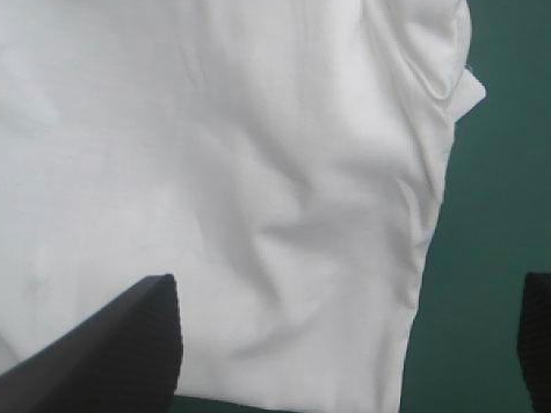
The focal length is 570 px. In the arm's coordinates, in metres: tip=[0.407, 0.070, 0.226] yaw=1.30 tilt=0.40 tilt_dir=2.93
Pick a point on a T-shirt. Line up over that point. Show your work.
T-shirt: at (202, 145)
Going straight down, the gripper lands at: (348, 244)
Error right in the image: about -0.068 m
Error up in the image: about 0.044 m
Image right, in the arm's axes = (cos(yaw), sin(yaw)) = (cos(1.30), sin(1.30)) = (0.267, 0.964)
Image up, in the arm's axes = (-sin(yaw), cos(yaw)) = (-0.964, 0.267)
Move = error right * image right + error up * image up = -0.068 * (0.267, 0.964) + 0.044 * (-0.964, 0.267) = (-0.061, -0.054) m
New position = tip + move = (0.407, 0.070) + (-0.061, -0.054) = (0.346, 0.016) m
Length of the move = sqrt((-0.061)^2 + (-0.054)^2) = 0.081 m
Already lined up (within 0.02 m)? 0.081 >= 0.02, so no
